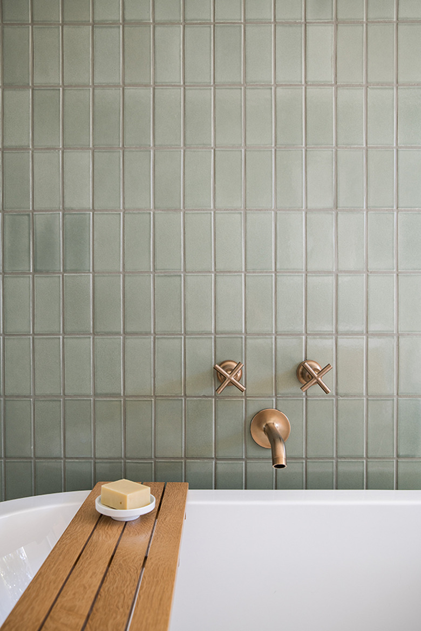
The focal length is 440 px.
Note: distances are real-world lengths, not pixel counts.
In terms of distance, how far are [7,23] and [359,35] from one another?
100 cm

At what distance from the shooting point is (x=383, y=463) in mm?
1283

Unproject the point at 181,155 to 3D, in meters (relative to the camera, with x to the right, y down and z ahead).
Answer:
(-0.08, -0.46, 1.27)

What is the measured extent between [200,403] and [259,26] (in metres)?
1.09

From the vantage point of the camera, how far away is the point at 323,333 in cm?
128

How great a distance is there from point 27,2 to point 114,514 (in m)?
1.40

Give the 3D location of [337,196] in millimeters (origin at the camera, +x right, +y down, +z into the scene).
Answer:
(365, -343, 1268)

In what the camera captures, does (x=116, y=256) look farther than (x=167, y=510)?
Yes

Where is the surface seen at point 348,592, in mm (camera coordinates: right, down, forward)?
(349, 702, 1113)

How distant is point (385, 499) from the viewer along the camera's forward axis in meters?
1.16

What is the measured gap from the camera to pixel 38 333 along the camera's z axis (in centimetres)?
128

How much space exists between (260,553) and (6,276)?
103cm

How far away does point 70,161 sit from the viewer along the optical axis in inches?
49.9

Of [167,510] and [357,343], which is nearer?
[167,510]

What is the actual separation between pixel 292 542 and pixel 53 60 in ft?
4.87

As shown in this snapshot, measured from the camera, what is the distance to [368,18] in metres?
1.25

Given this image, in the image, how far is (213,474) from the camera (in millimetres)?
1280

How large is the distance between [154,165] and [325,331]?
0.69 m

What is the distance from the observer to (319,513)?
1146 millimetres

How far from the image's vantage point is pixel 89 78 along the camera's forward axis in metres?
1.26
